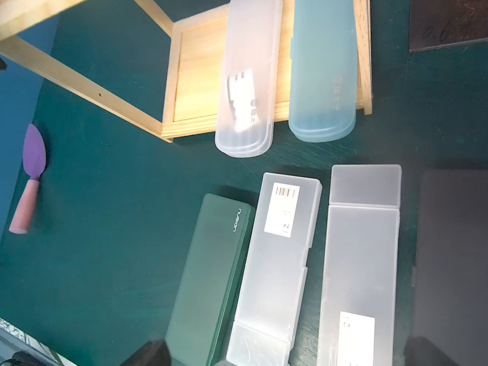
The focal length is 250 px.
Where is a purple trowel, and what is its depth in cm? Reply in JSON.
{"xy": [34, 148], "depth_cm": 53.4}
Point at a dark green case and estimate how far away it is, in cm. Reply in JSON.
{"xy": [222, 234], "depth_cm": 32.2}
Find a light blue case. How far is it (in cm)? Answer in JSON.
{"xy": [322, 102], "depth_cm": 28.0}
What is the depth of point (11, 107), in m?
0.537
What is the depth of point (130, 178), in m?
0.426
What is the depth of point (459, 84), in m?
0.271
